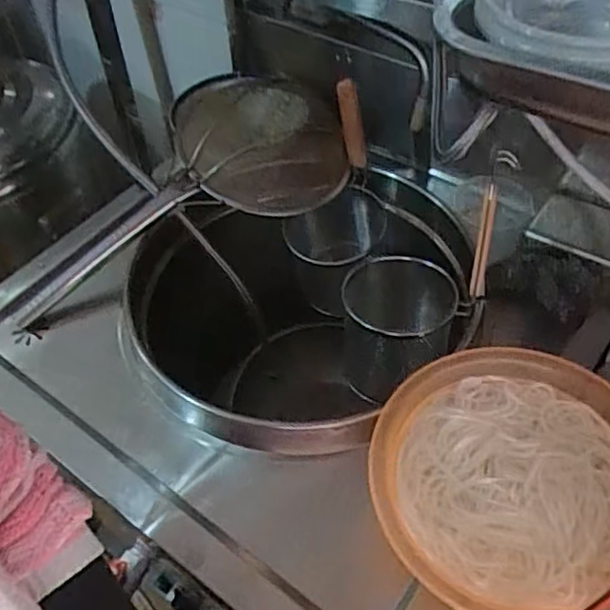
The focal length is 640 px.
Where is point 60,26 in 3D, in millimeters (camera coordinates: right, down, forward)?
(-295, -337, 772)

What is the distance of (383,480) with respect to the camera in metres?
0.54

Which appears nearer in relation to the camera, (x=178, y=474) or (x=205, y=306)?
(x=178, y=474)

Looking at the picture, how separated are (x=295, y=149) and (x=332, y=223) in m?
0.13

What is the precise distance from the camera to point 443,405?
59.1 centimetres

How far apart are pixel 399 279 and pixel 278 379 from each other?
32.6 cm

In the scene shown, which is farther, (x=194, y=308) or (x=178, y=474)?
(x=194, y=308)

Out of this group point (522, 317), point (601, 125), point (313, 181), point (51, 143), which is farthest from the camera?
point (51, 143)

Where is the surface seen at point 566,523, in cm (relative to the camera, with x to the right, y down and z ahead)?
(21.2, 17.7, 51.8)

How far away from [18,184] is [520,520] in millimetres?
998

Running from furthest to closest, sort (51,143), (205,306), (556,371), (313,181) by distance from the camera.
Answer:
(51,143) → (205,306) → (313,181) → (556,371)

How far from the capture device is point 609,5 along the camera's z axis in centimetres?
40.6

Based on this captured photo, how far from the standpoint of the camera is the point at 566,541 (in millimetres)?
509

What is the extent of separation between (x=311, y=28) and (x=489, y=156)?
0.968ft

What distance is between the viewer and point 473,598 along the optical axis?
1.577 feet

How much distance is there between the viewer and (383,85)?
867 millimetres

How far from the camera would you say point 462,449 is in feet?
1.85

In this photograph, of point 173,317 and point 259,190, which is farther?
point 173,317

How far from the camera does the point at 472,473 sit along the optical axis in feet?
1.81

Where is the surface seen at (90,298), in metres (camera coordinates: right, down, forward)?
(-0.266, -0.009, 0.794)

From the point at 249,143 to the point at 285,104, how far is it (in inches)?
4.27

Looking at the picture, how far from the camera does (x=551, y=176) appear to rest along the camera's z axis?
841 millimetres

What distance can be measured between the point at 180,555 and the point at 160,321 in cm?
48.3
